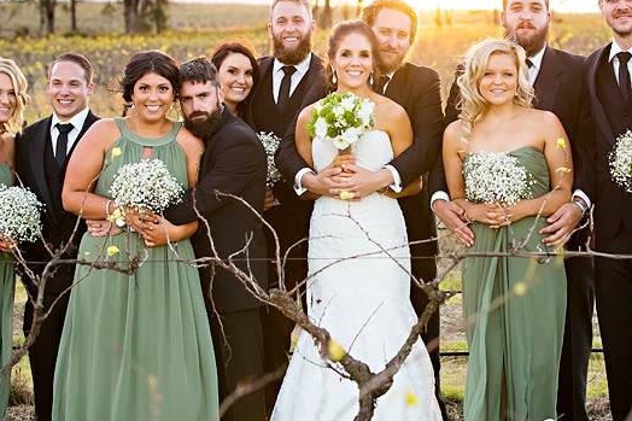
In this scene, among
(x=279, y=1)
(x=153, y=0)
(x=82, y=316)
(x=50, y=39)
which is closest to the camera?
(x=82, y=316)

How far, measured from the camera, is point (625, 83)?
580 cm

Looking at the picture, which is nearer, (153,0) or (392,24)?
(392,24)

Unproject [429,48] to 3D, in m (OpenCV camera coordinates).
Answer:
(3.96, -5.62, 35.45)

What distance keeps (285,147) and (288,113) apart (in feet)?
2.41

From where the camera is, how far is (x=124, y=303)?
553cm

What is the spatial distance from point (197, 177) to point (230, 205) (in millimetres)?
253

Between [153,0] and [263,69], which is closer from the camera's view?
[263,69]

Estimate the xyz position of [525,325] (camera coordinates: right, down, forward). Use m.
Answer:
(1.15, 0.63, 5.61)

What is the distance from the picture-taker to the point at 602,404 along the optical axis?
745 cm

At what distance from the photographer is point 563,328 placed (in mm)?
5748

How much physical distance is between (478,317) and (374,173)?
0.99 metres

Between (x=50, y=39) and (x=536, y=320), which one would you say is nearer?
(x=536, y=320)

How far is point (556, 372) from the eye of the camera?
5.65 meters

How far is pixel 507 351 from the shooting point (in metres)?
5.67

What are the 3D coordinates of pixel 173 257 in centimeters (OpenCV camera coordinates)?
(-77, 25, 553)

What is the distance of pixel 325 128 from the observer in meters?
5.58

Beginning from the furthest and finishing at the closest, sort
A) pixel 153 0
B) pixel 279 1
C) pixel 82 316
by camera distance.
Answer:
pixel 153 0, pixel 279 1, pixel 82 316

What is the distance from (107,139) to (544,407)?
2816 mm

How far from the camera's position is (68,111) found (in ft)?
20.4

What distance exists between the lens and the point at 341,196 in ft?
16.3

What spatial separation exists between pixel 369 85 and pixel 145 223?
165 centimetres

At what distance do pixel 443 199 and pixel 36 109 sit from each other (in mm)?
15832
